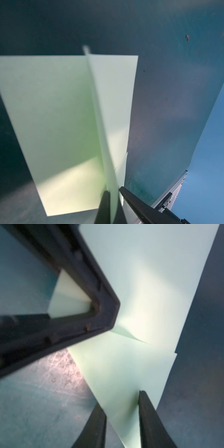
<question>Approach-axis distance from fingertips to the paper at (143, 301), please. Reply in plain English.</question>
<answer>Something like 0.035 m.</answer>
<question>Left or right: which way must the jaws travel to line up with the paper at (143, 301)? Reply in plain English.</question>
<answer>right</answer>
<question>Is moving up or moving down in the wrist cam view what aims the gripper at the paper at (143, 301)? Reply in plain English.</question>
<answer>That's a move up.</answer>
